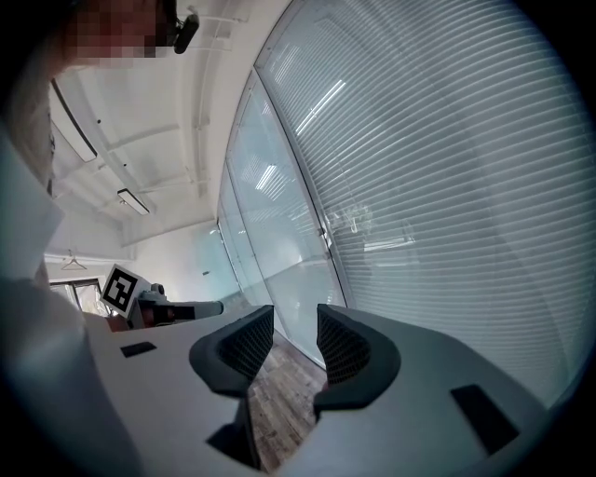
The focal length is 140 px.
What's the camera's distance to the spot at pixel (201, 257)? In meters, please. Just the number. 3.57
In three-dimensional space, how far apart are the spot at pixel (234, 258) and the spot at pixel (355, 152)? In meters, please. Just the number. 3.00
Measure how far the spot at pixel (201, 257) and the spot at pixel (302, 323) are from each other. In meters, please. Just the number. 3.74
What's the z-distance of the spot at pixel (259, 342) from the camera? In meters, please. Just the number. 0.08
From the camera, how far is the spot at pixel (355, 152)? In meters, please. Just the number. 0.40
Does the spot at pixel (302, 323) appear deeper in the image than the spot at pixel (206, 259)? nope
